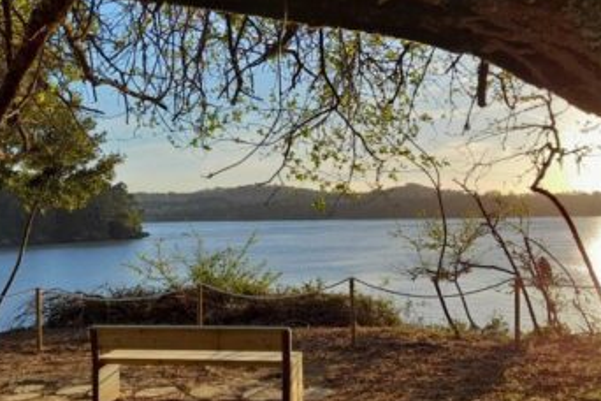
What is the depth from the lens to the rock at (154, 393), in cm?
716.0
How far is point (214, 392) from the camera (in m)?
7.09
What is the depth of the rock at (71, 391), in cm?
739.8
